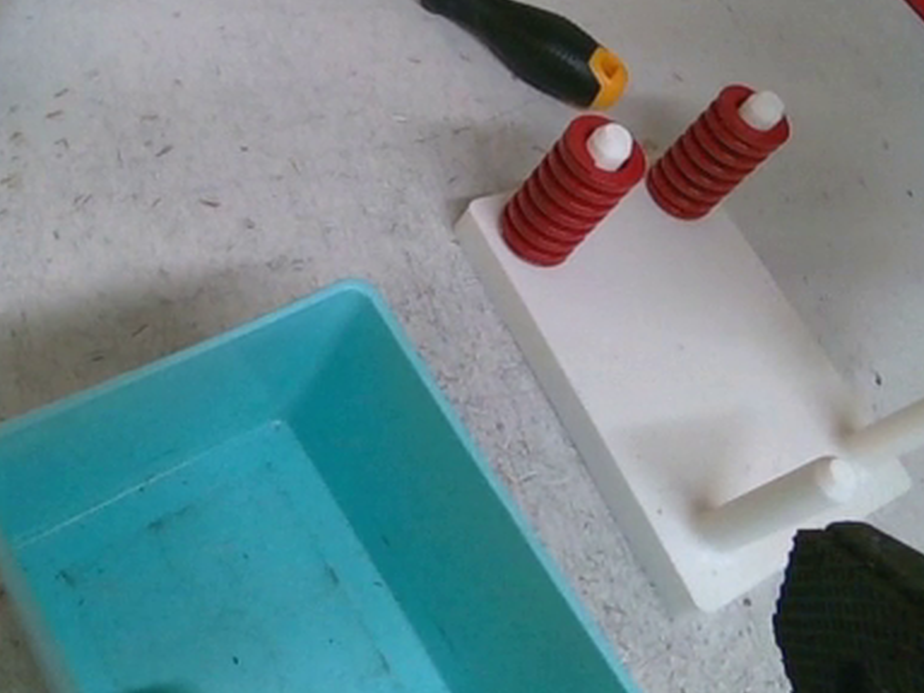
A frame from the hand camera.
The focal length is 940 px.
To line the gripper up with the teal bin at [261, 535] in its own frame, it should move 3.3 centimetres left and 12.0 centimetres down.
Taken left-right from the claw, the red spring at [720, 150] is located 12.9 centimetres right.
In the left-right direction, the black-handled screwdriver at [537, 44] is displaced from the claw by 6.8 centimetres right.
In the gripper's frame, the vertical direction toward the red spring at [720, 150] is down.
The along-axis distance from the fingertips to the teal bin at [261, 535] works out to 13.6 centimetres.
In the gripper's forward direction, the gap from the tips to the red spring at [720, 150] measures 26.5 centimetres.
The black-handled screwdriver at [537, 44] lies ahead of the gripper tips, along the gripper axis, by 32.8 centimetres.
